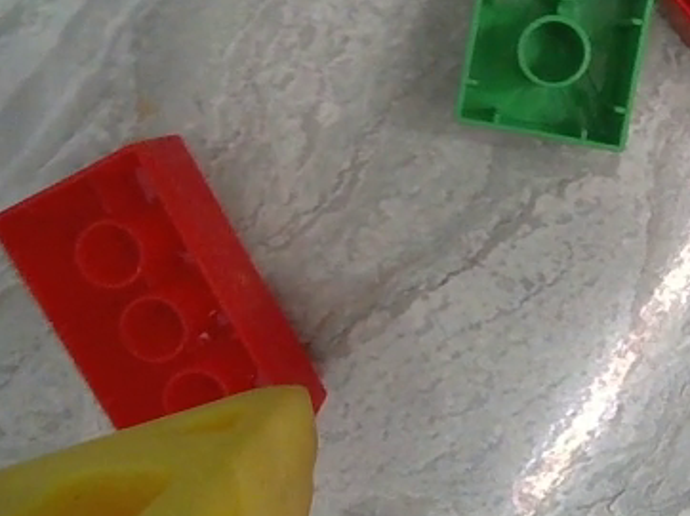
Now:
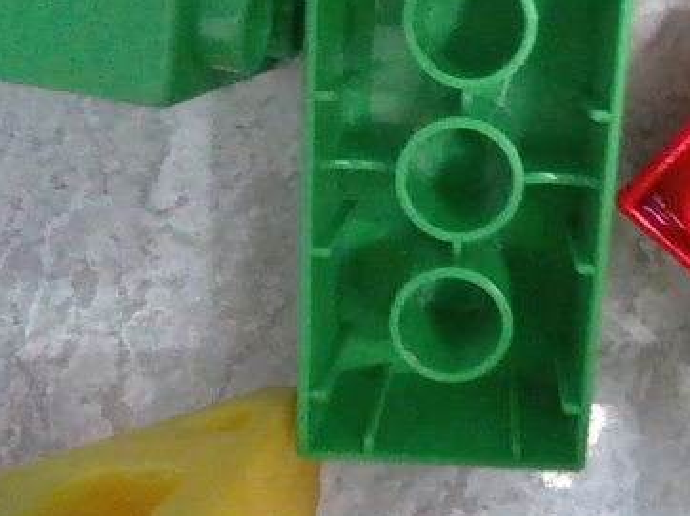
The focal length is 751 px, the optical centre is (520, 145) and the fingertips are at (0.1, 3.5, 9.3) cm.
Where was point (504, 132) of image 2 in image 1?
out of view
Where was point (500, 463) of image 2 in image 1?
[574, 141]
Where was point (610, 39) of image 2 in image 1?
out of view
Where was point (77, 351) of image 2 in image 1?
[293, 80]
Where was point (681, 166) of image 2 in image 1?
out of view
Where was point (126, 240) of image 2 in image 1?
[339, 8]
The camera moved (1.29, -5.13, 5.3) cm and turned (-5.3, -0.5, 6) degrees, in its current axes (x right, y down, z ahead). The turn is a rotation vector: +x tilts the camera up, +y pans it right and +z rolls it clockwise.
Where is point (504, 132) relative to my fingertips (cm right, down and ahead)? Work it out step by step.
Same point in image 1: out of view, so can't triangulate
Estimated depth ≈ 8.6 cm
Right of the camera = (x - centre x) · depth / focal length = (504 - 520) · 8.6 / 751 = -0.2 cm
Down from the camera = (y - centre y) · depth / focal length = (132 - 145) · 8.6 / 751 = -0.1 cm
Offset = (right, down, depth) - fingertips = (-0.2, -0.1, 8.6) - (0.1, 3.5, 9.3) = (-0.3, -3.6, -0.7) cm
Would closing now pinch that exact spot? no
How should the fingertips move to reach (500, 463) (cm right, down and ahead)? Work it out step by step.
Same point in image 1: (574, 141)
Lens distortion: small
Without the rotation = (574, 141) rotated by (5.3, 0.5, -6) degrees = (577, 65)
Shift in y = 65 - 463 = -398 px
Pixels from centre = 65 - 145 = -80 px
Depth = (focal length · move down - pixels from centre · move ahead) / shift = (751 · (-5.13) - (-80) · 5.3) / (-398) = (-3852.63 - (-424)) / (-398) = -3428.63 / (-398) = 8.6 cm
Right of the camera = (x - centre x) · depth / focal length = (500 - 520) · 8.6 / 751 = -0.2 cm
Down from the camera = (y - centre y) · depth / focal length = (463 - 145) · 8.6 / 751 = 3.6 cm
Offset = (right, down, depth) - fingertips = (-0.2, 3.6, 8.6) - (0.1, 3.5, 9.3) = (-0.3, 0.1, -0.7) cm
Would closing now pinch that exact spot? yes
